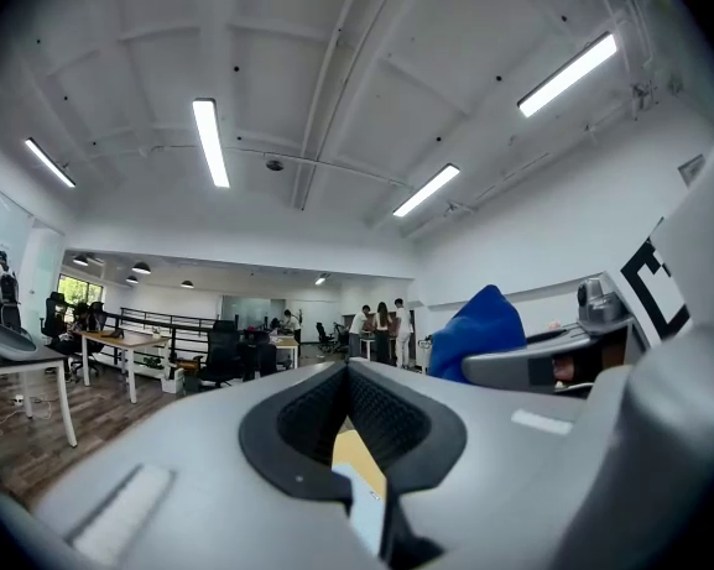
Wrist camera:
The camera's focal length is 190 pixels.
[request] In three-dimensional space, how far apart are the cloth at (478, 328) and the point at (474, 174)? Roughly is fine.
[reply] 342 cm
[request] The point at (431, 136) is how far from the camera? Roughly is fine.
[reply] 198 cm
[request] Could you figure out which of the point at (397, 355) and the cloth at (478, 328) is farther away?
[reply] the point at (397, 355)
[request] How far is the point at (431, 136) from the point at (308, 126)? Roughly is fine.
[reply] 160 cm
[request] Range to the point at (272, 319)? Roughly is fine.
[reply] 523 cm
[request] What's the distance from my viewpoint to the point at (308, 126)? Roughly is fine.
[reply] 175 cm
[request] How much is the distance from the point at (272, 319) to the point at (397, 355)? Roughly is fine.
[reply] 364 cm
